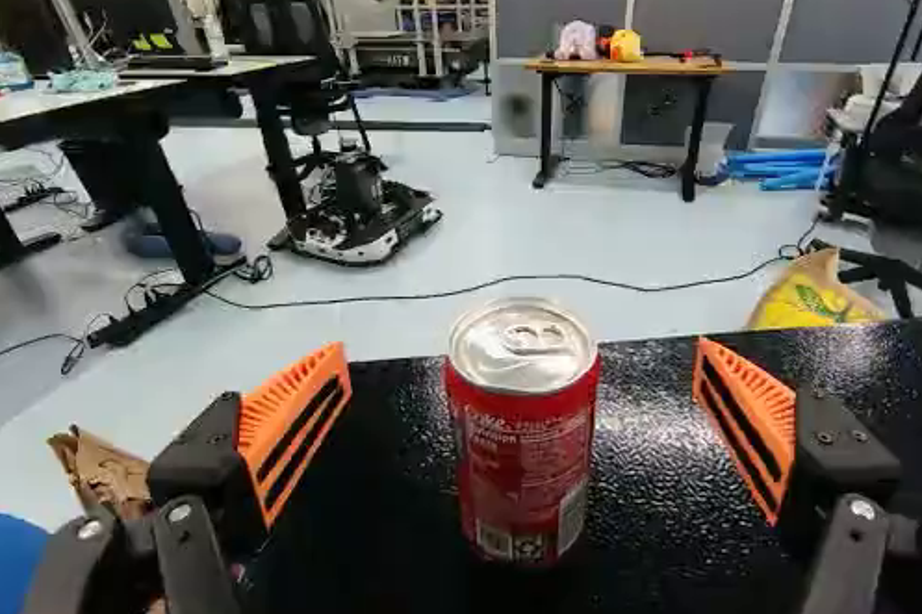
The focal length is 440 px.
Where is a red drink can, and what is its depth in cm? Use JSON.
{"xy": [525, 444], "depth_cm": 15.2}
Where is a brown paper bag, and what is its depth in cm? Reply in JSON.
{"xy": [104, 473], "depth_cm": 78.1}
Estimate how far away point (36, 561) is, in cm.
39.5
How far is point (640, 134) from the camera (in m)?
2.93
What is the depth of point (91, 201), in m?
2.63
